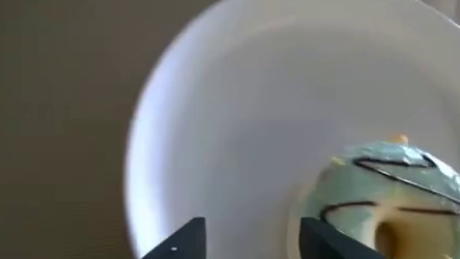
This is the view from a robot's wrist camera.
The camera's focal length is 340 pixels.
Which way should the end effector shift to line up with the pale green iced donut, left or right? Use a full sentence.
Aligning the TCP with the pale green iced donut requires a shift to the right.
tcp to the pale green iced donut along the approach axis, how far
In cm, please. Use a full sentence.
The along-axis distance from the fingertips to the pale green iced donut works out to 1.6 cm.
